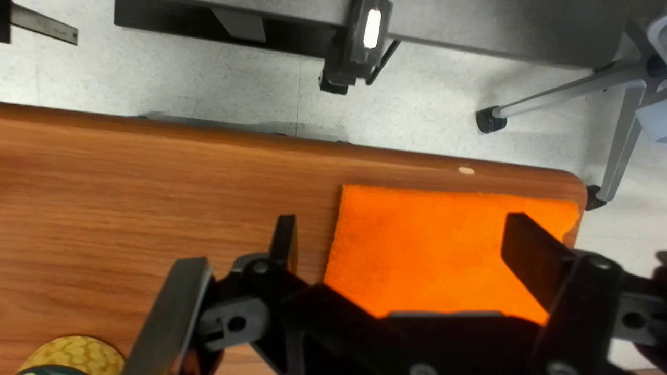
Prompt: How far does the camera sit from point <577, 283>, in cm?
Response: 10.2 centimeters

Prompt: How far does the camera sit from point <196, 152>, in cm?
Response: 23.7 centimeters

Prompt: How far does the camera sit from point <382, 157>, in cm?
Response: 24.8 centimeters

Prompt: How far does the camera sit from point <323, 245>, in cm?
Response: 25.4 centimeters

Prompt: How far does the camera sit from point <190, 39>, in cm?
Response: 100.4 centimeters

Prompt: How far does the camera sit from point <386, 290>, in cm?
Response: 25.4 centimeters

